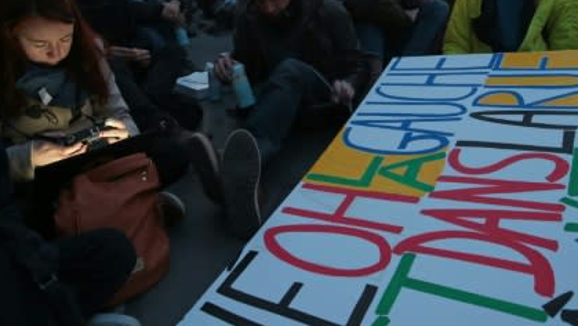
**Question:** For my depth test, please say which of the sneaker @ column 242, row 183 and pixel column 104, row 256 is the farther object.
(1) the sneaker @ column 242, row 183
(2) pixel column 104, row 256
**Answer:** (1)

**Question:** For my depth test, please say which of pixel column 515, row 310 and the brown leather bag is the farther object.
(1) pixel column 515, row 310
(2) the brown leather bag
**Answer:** (2)

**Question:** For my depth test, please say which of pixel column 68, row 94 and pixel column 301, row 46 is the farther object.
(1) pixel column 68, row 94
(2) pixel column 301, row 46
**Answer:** (2)

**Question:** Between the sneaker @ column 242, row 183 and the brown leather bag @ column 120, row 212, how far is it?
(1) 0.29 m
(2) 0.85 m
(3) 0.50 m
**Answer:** (1)

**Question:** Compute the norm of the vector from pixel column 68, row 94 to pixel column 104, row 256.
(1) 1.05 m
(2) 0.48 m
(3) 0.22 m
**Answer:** (2)

